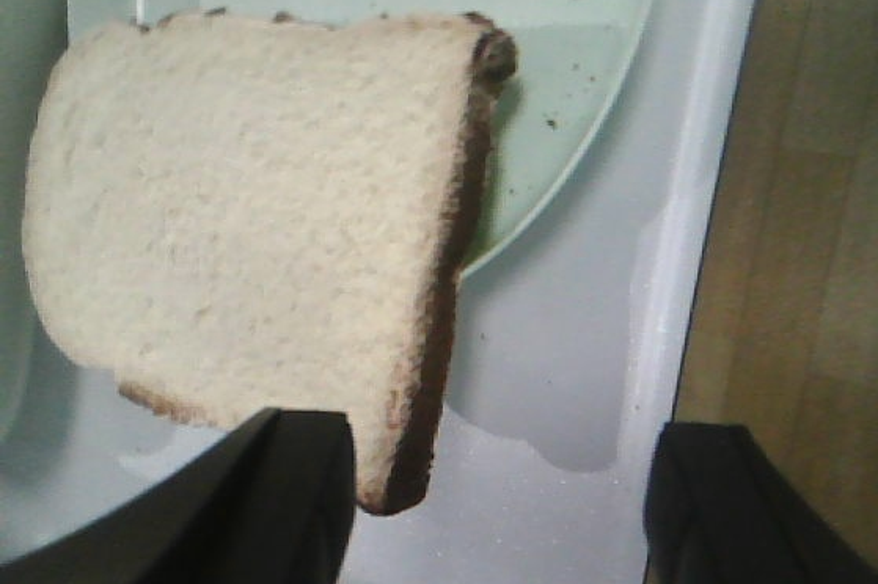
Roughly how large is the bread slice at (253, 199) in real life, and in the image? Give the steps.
True span ≈ 10.2 cm
Endpoints: (206, 422), (291, 21)
Apparent span = √((291 − 206)² + (422 − 21)²) = 410 px
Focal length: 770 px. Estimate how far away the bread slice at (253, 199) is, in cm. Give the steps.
Distance from the camera = focal length × true span / apparent span = 770 × 10.2 / 410 = 19.2 cm
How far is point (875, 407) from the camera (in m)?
0.888
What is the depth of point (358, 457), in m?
0.173
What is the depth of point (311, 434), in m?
0.108
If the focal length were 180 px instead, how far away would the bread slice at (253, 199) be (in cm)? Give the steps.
Distance from the camera = focal length × true span / apparent span = 180 × 10.2 / 410 = 4.5 cm
